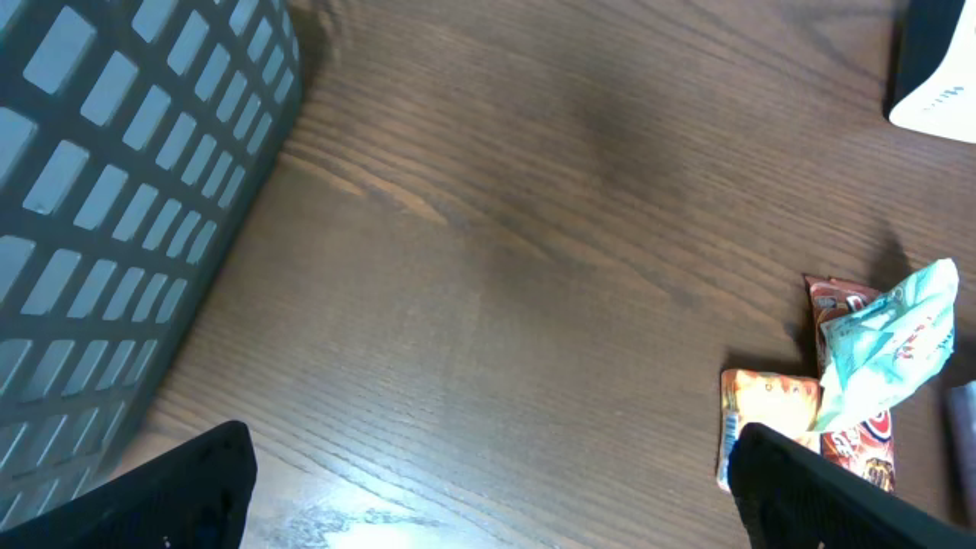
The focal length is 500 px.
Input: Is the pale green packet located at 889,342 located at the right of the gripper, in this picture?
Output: Yes.
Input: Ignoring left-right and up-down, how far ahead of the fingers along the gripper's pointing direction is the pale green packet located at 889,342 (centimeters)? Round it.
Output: About 17 centimeters.
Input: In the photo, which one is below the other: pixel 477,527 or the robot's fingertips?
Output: Pixel 477,527.
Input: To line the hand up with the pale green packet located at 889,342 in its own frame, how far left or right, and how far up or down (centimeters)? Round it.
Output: Right 23 centimeters / down 9 centimeters.
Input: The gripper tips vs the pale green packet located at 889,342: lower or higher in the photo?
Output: Lower.
